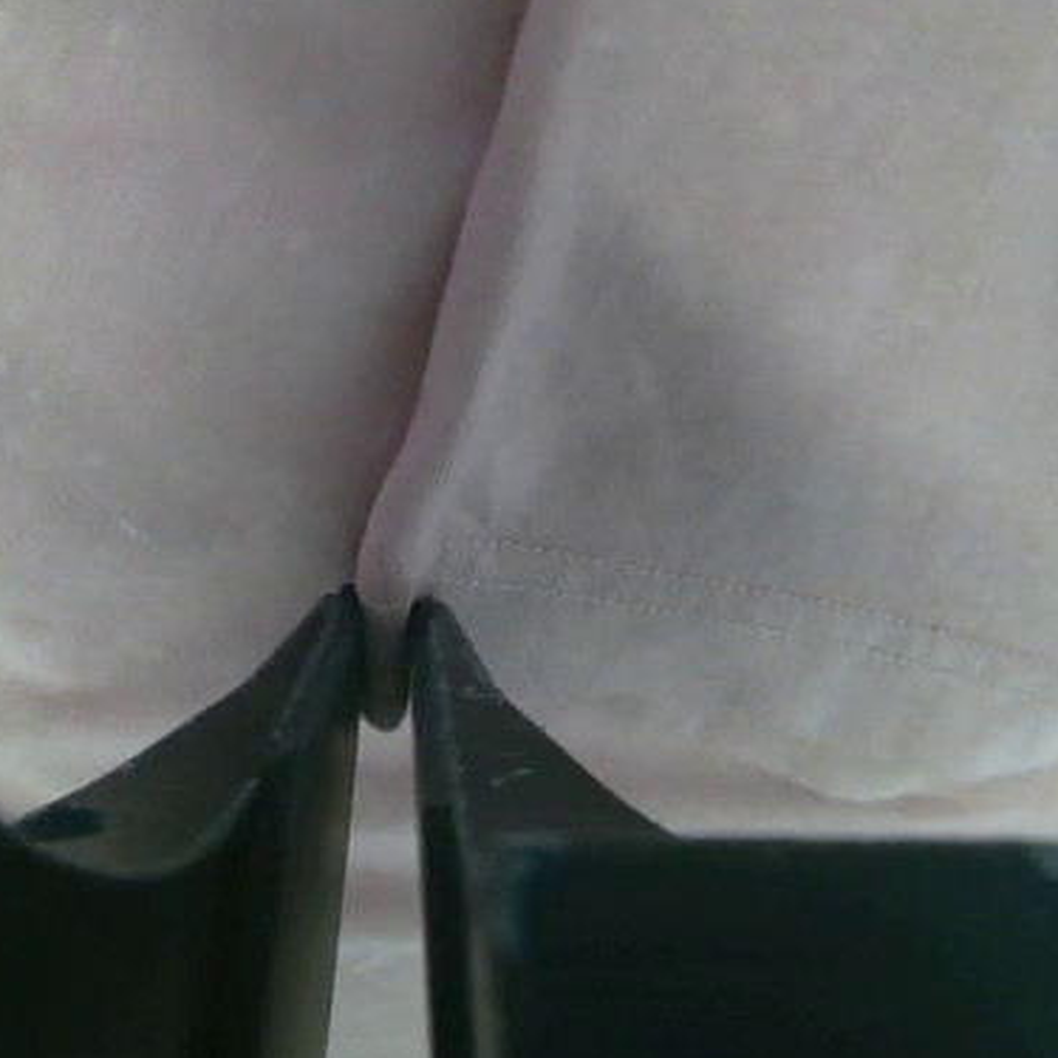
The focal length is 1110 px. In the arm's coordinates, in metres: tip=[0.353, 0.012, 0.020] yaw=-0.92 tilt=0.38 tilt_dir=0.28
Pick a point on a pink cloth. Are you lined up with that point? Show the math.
Pink cloth: at (745, 250)
Where the gripper would land: (384, 622)
Offset right in the image ≈ 0.045 m
Offset up in the image ≈ 0.049 m
Image right, in the arm's axes = (cos(yaw), sin(yaw)) = (cos(-0.92), sin(-0.92)) = (0.606, -0.796)
Image up, in the arm's axes = (-sin(yaw), cos(yaw)) = (0.796, 0.606)
Move = offset right × image right + offset up × image up = 0.045 × (0.606, -0.796) + 0.049 × (0.796, 0.606) = (0.066, -0.006) m
New position = tip + move = (0.353, 0.012) + (0.066, -0.006) = (0.419, 0.006) m
Length of the move = √(0.066² + (-0.006)²) = 0.066 m
Lined up (within 0.02 m)? 0.066 ≥ 0.02, so no
